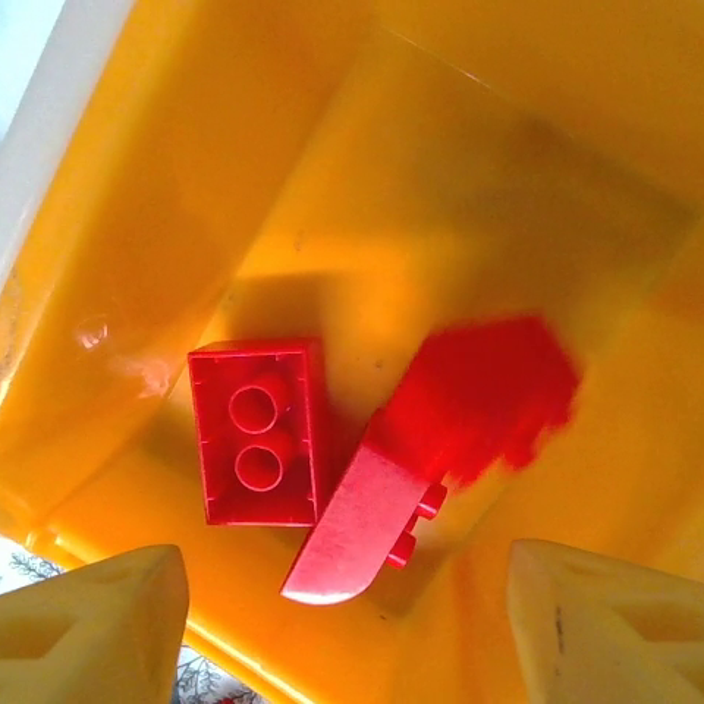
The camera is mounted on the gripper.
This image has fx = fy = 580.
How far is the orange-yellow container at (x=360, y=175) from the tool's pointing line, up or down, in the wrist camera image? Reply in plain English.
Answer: Jog 4.9 cm up.
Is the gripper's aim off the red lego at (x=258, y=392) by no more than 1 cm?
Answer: no
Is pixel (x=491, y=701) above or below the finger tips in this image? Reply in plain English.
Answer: In the image, pixel (x=491, y=701) is below the finger tips.
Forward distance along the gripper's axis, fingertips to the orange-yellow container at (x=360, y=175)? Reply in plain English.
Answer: About 9.2 cm, forward only.
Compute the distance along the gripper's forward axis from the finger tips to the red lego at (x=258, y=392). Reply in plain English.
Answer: Roughly 6.3 cm ahead of the tips.
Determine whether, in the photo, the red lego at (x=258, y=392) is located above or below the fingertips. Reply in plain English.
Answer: In the photo, the red lego at (x=258, y=392) is above the fingertips.
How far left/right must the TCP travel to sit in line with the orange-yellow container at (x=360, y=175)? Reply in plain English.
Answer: Best guess: 0.5 cm right.
